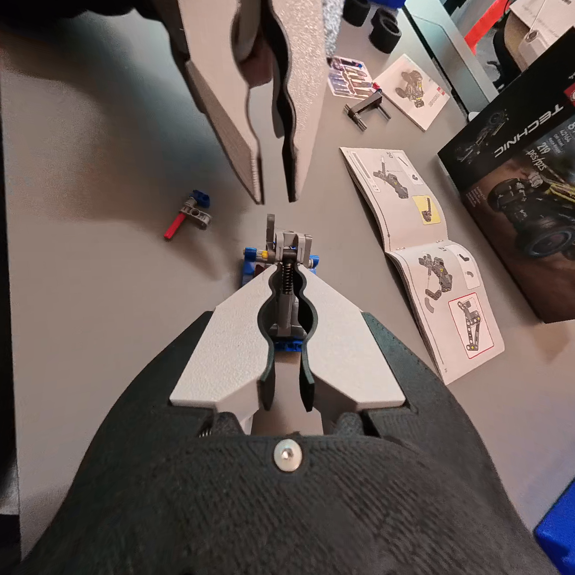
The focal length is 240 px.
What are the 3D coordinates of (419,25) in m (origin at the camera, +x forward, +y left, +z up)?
(0.472, -0.258, 0.511)

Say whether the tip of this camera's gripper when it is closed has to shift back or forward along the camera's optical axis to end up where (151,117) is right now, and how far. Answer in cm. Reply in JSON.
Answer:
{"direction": "forward", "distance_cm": 5.4}

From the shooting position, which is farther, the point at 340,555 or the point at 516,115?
the point at 516,115

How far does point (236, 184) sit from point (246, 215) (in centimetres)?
3.2

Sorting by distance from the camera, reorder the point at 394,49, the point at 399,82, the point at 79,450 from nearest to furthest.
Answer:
1. the point at 79,450
2. the point at 399,82
3. the point at 394,49

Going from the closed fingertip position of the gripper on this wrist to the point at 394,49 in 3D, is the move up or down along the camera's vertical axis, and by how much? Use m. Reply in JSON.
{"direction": "up", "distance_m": 0.386}

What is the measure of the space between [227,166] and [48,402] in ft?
0.674

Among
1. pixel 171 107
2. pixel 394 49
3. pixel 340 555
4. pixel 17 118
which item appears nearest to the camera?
pixel 340 555

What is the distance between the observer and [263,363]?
7.3 centimetres

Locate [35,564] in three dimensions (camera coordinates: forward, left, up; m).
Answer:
(0.040, 0.042, -0.046)

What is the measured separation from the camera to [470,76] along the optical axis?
47.7cm

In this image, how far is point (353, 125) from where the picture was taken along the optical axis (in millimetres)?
300

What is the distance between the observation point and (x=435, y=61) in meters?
0.452

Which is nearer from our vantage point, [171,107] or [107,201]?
[107,201]

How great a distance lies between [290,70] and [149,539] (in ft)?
0.535

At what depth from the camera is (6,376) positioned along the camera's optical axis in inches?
5.52

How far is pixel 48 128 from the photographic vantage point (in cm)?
17.5

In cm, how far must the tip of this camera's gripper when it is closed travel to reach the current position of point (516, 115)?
31.5

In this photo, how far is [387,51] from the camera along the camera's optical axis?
38.8 cm

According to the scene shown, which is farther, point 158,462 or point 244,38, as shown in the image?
point 244,38

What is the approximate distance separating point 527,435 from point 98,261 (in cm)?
39.6

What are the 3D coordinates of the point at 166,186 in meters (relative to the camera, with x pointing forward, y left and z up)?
(0.191, 0.096, 0.080)

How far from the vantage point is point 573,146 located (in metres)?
0.230

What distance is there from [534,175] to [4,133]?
0.465 meters

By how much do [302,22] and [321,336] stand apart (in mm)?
143

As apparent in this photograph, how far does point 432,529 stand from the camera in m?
0.041

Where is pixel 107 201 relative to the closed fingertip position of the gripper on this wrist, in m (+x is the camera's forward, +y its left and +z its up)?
(0.020, 0.129, 0.047)
